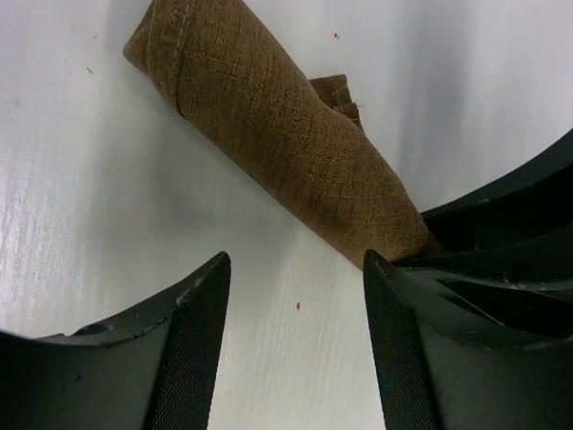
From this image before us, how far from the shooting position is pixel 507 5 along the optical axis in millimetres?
255

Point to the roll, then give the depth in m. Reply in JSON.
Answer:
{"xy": [274, 126], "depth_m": 0.142}

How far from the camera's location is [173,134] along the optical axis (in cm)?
15.5

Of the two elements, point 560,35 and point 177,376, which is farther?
point 560,35

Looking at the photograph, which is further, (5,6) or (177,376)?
(5,6)

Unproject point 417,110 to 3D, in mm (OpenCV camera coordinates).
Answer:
(78, -62, 219)

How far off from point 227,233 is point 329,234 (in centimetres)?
4.6

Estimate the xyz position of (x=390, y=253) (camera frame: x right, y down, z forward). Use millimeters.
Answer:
(48, 18, 169)

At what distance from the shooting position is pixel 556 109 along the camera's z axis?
0.292 meters

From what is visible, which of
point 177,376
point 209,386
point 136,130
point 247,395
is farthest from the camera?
point 247,395

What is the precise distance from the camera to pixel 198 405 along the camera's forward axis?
0.106m

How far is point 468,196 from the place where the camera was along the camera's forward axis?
0.168 metres

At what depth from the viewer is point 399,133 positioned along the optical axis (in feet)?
0.699

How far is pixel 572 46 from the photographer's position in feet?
0.978

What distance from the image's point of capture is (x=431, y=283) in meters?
0.165

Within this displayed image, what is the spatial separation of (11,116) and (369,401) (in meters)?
0.220

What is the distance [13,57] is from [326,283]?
16.0cm

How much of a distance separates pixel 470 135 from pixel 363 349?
0.155 metres
